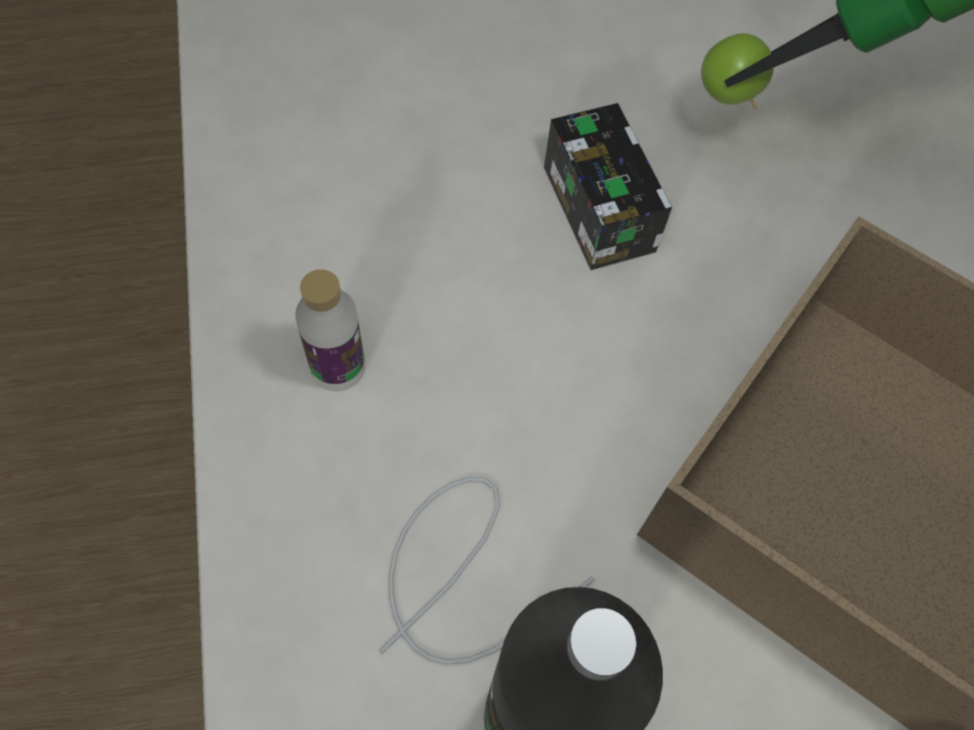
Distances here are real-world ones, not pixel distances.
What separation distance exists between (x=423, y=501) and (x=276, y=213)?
324 mm

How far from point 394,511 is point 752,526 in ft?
0.976

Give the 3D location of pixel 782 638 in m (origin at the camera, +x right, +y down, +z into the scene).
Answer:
(0.233, 0.216, 0.749)

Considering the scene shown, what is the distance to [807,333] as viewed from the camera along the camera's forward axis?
872 mm

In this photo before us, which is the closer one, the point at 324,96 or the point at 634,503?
the point at 634,503

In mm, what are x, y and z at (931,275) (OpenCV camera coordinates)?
(364, -74, 777)

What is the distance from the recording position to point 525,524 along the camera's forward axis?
78.4 centimetres

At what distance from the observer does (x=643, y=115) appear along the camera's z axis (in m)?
0.985

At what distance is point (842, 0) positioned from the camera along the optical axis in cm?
69.7

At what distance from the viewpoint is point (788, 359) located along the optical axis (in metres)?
0.859

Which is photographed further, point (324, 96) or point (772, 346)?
point (324, 96)

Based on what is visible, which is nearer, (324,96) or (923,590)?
(923,590)

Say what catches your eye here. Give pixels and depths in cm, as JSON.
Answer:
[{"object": "box", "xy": [606, 185], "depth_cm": 85.1}]

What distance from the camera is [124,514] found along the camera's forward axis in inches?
63.39

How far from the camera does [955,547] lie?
787 mm

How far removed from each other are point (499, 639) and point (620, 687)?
0.952ft

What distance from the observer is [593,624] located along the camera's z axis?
1.450ft

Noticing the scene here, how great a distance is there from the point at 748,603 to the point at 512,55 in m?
0.611
